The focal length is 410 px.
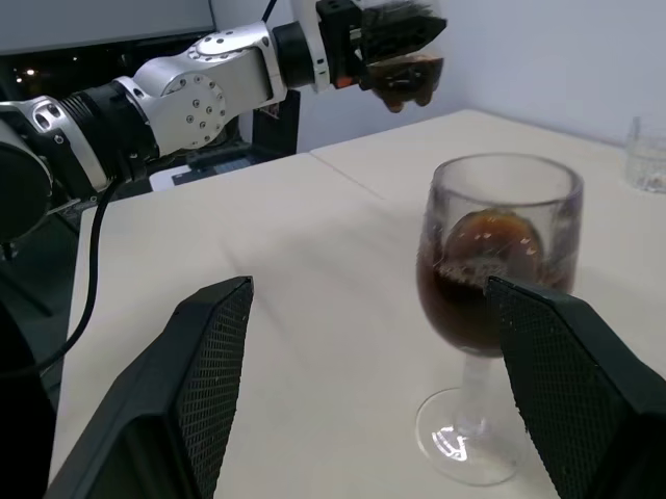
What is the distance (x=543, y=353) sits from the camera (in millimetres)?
77

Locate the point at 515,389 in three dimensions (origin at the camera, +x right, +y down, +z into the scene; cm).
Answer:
(4.2, 3.0, 8.9)

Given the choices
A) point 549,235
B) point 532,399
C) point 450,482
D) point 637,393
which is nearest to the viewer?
point 637,393

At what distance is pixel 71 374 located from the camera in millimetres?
360

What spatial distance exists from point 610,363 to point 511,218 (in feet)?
0.398

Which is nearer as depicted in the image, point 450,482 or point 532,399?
point 532,399

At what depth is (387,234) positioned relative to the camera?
510 mm

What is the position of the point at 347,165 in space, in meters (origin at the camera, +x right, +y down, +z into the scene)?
(0.048, -0.153, 0.731)

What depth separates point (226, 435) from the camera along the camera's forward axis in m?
0.079

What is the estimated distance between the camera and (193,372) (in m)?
0.064

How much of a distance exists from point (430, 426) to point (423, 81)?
27.5 cm

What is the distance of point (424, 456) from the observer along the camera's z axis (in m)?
0.267

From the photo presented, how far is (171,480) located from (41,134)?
0.269 metres

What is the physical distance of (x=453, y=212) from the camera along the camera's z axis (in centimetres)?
18.9

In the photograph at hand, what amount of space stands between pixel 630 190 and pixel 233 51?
21.04 inches

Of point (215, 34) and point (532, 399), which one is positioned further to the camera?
point (215, 34)

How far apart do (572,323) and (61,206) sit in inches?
11.90

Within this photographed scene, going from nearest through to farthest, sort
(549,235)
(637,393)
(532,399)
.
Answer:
(637,393)
(532,399)
(549,235)

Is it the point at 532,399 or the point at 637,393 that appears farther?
the point at 532,399

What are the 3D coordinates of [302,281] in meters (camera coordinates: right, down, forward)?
(-0.019, 0.031, 0.443)

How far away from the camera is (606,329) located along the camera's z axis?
7.1cm

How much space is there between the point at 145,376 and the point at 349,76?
330 mm

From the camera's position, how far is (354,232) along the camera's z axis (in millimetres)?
523
